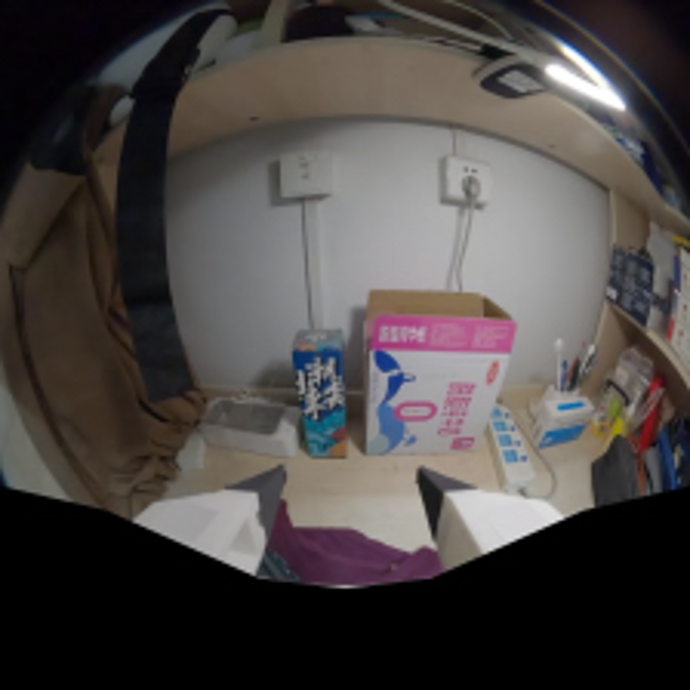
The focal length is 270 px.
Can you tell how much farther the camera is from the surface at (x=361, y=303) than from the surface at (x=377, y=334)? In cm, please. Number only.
18.3
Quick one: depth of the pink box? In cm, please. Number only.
39.1
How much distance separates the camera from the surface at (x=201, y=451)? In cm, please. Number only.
46.7
